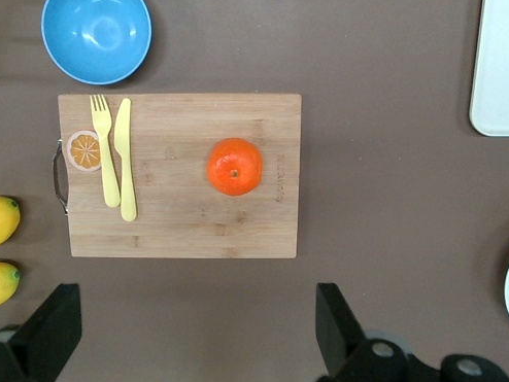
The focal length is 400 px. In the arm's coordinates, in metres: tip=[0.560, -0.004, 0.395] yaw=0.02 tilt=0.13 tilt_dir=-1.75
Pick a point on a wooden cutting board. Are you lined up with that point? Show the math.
Wooden cutting board: pixel (181, 175)
Spot straight below the gripper: (224, 124)
Error right in the picture ≈ -0.060 m
Error up in the picture ≈ -0.071 m
Picture right, in the arm's axes = (cos(yaw), sin(yaw)) = (cos(0.02), sin(0.02)) = (1.000, 0.020)
Picture up, in the arm's axes = (-sin(yaw), cos(yaw)) = (-0.020, 1.000)
Move = error right · picture right + error up · picture up = -0.060 · (1.000, 0.020) + (-0.071) · (-0.020, 1.000) = (-0.059, -0.072) m
Target = tip + move = (0.560, -0.004) + (-0.059, -0.072) = (0.501, -0.076) m
Distance to move = √((-0.059)² + (-0.072)²) = 0.093 m
Lined up (within 0.02 m)? 0.093 ≥ 0.02, so no
